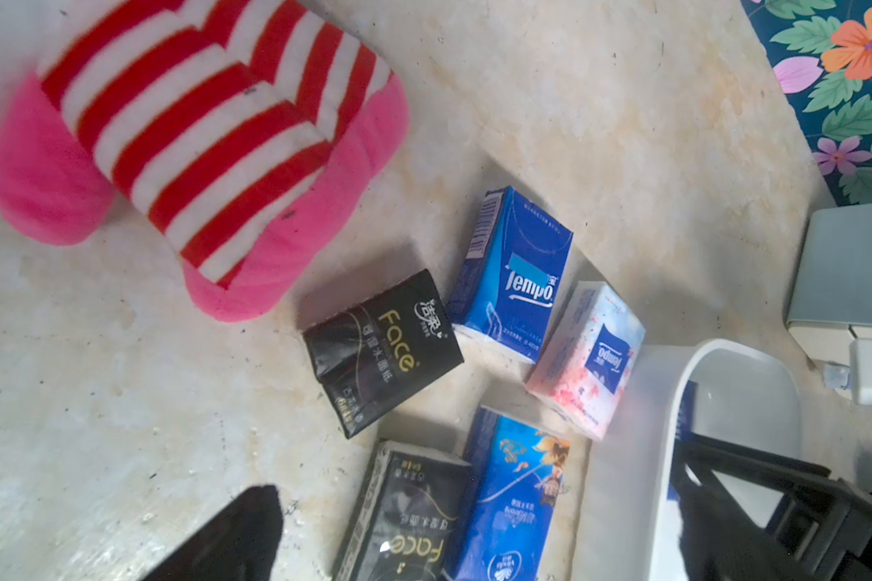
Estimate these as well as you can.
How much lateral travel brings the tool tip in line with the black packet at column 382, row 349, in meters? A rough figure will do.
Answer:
About 0.05 meters to the left, I think.
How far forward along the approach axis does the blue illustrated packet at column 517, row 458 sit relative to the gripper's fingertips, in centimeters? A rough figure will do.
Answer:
Close to 9 centimeters.
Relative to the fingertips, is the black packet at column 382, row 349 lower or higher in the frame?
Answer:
The black packet at column 382, row 349 is higher in the frame.
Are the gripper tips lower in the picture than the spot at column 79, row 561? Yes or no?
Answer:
No.
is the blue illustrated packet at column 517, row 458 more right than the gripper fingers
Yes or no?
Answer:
Yes.
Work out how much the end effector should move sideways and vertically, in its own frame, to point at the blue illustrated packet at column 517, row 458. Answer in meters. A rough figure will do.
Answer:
It's 0.01 meters to the right and 0.09 meters down in the gripper's frame.
